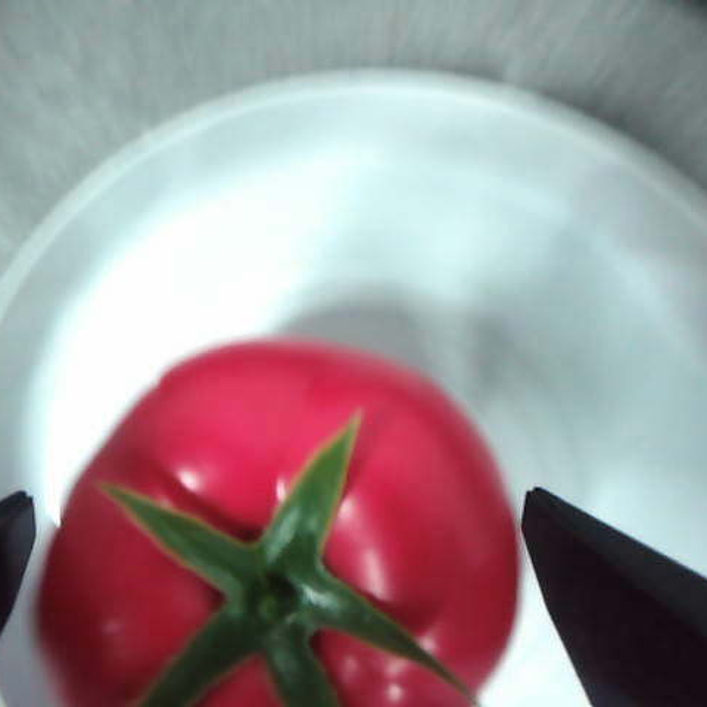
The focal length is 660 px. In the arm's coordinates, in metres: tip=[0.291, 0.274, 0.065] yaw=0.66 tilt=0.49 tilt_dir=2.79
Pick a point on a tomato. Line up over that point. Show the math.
Tomato: pixel (277, 497)
Going straight down, the gripper lands at: (283, 511)
Gap right in the image ≈ 0.006 m
Gap up in the image ≈ 0.007 m
Image right, in the arm's axes = (cos(yaw), sin(yaw)) = (cos(0.66), sin(0.66)) = (0.790, 0.613)
Image up, in the arm's axes = (-sin(yaw), cos(yaw)) = (-0.613, 0.790)
Move = gap right * image right + gap up * image up = 0.006 * (0.790, 0.613) + 0.007 * (-0.613, 0.790) = (0.000, 0.009) m
New position = tip + move = (0.291, 0.274) + (0.000, 0.009) = (0.291, 0.283) m
Distance to move = sqrt(0.000^2 + 0.009^2) = 0.009 m
Already lined up (within 0.02 m)? 0.009 < 0.02, so yes
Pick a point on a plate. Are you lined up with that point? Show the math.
Plate: pixel (239, 236)
Going straight down, the gripper lands at: (283, 511)
Gap right in the image ≈ -0.019 m
Gap up in the image ≈ 0.059 m
Image right, in the arm's axes = (cos(yaw), sin(yaw)) = (cos(0.66), sin(0.66)) = (0.790, 0.613)
Image up, in the arm's axes = (-sin(yaw), cos(yaw)) = (-0.613, 0.790)
Move = gap right * image right + gap up * image up = -0.019 * (0.790, 0.613) + 0.059 * (-0.613, 0.790) = (-0.051, 0.035) m
New position = tip + move = (0.291, 0.274) + (-0.051, 0.035) = (0.240, 0.309) m
Distance to move = sqrt((-0.051)^2 + 0.035^2) = 0.062 m
Lined up (within 0.02 m)? 0.062 >= 0.02, so no
